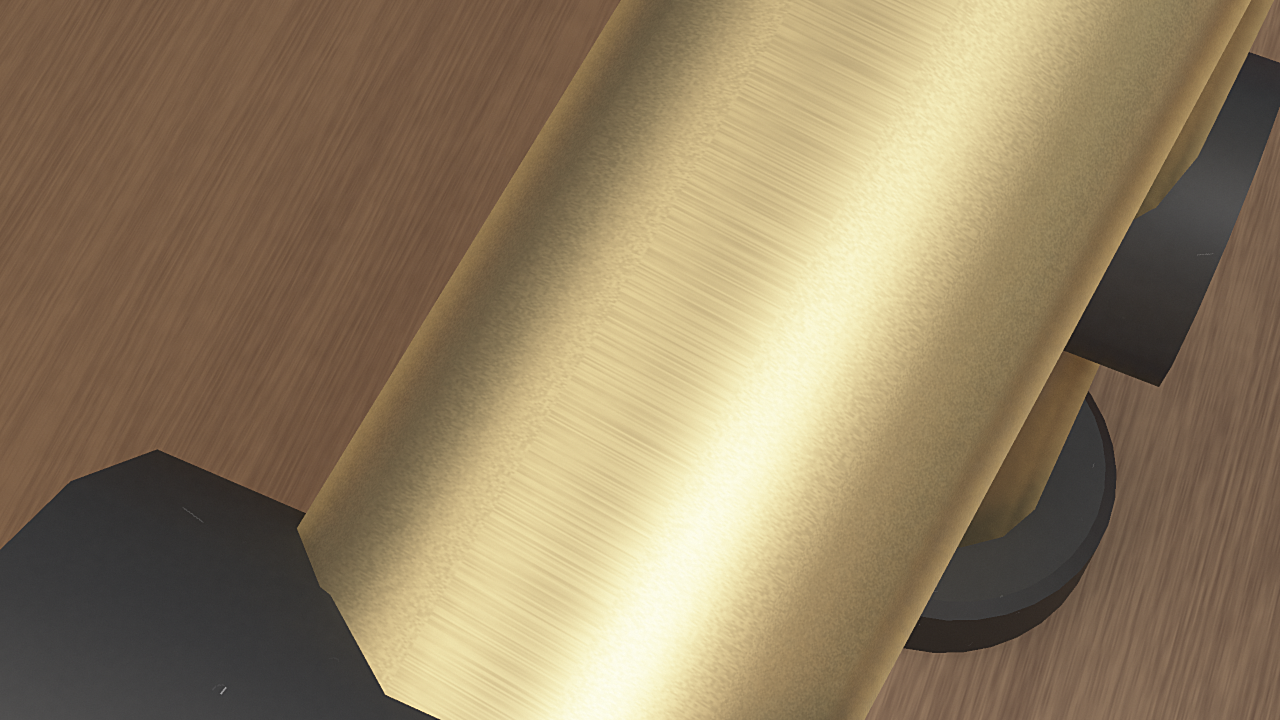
- Does pixel column 1043, row 450 or pixel column 455, row 654 sit farther from the camera?
- pixel column 1043, row 450
- How far is pixel column 1006, row 608 to pixel column 1043, row 450?
- about 61 mm
- Estimate depth: pixel column 635, row 619.
- about 174 mm
- If I'm looking through this camera, how far away is pixel column 1006, row 608?
- about 566 mm
- Please tell me the depth of pixel column 1216, row 494 as seen from the camera.
- about 618 mm
- Give the depth of pixel column 1270, row 543 relative to the camera.
- about 611 mm
